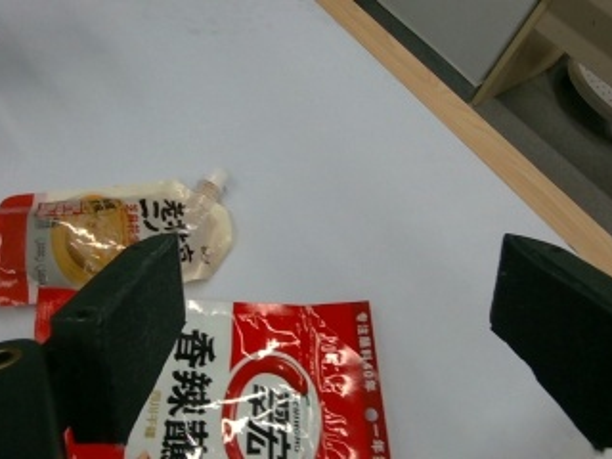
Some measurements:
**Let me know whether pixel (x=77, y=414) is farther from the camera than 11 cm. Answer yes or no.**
no

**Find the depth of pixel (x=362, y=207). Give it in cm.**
~37.7 cm

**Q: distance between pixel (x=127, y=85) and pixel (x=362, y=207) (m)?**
~0.252 m

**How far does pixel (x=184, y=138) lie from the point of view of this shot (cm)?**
~37.4 cm

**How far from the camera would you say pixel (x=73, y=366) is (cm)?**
~6.3 cm

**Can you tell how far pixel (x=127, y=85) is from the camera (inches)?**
~15.5 in

